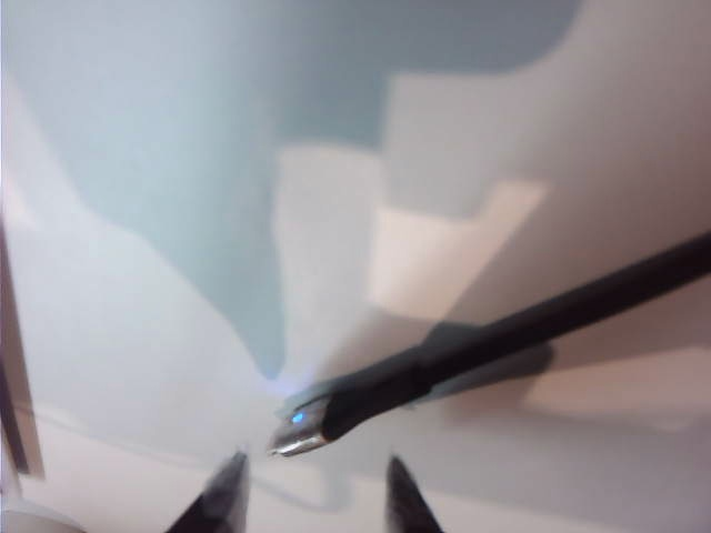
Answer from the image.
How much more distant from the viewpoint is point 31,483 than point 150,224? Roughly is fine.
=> approximately 6 inches
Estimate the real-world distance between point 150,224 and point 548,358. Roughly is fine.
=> approximately 3 inches
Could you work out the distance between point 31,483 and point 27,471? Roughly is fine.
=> approximately 1 inch
